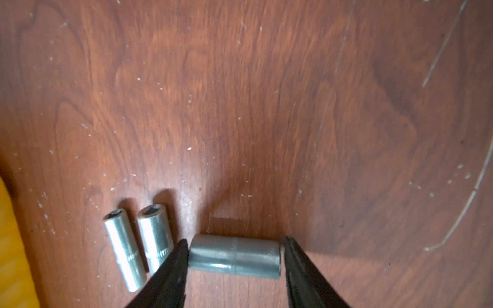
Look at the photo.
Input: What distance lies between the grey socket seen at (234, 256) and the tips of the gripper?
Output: approximately 0.8cm
